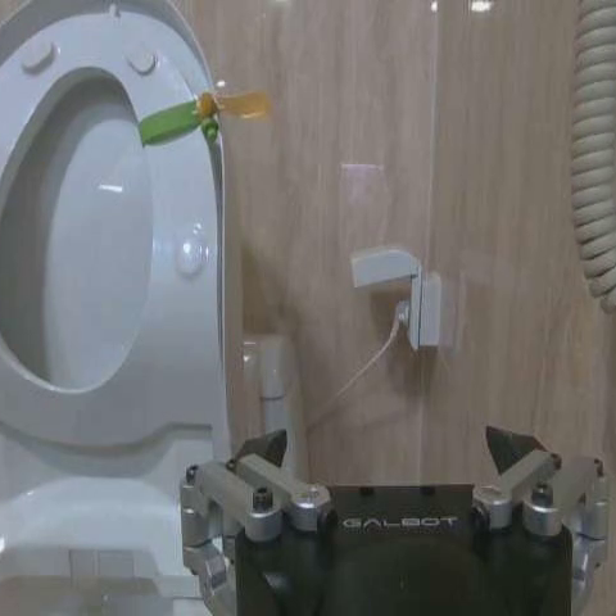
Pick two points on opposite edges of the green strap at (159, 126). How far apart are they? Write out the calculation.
Actual size ~ 6.9 cm
Edges: (140, 134), (195, 114)
Size in the image = sqrt((195 - 140)**2 + (134 - 114)**2) = 59 px
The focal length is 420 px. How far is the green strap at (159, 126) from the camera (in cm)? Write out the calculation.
Depth = focal length * actual size / size in the image = 420 * 6.9 / 59 = 49.1 cm
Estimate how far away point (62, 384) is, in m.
0.526
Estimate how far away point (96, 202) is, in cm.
55.0
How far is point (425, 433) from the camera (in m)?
0.776
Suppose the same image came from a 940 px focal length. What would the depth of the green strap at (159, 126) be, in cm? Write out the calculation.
Depth = focal length * actual size / size in the image = 940 * 6.9 / 59 = 109.9 cm
